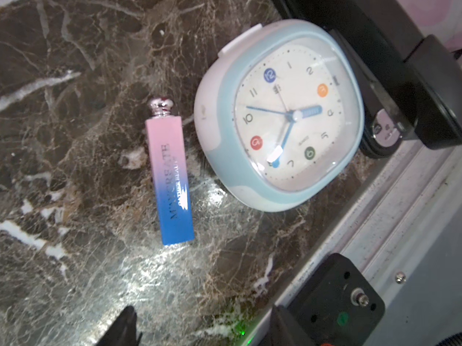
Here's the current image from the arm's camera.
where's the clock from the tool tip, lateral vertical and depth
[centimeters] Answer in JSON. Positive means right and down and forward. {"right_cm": 4.5, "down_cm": -4.5, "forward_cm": 8.1}
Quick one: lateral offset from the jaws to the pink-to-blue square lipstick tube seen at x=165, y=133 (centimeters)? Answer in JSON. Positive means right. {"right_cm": -2.2}
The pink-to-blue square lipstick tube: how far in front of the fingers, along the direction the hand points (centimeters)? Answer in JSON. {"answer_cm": 6.8}
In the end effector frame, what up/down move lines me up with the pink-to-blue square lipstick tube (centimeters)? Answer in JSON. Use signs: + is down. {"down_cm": -3.9}
